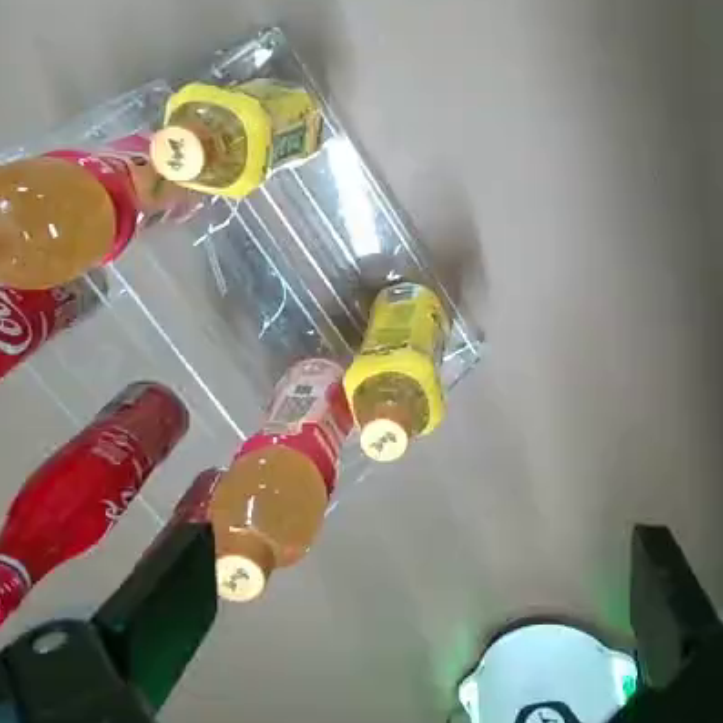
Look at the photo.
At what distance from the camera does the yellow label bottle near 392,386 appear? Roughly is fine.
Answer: 443 millimetres.
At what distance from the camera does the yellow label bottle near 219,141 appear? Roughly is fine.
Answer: 378 millimetres.
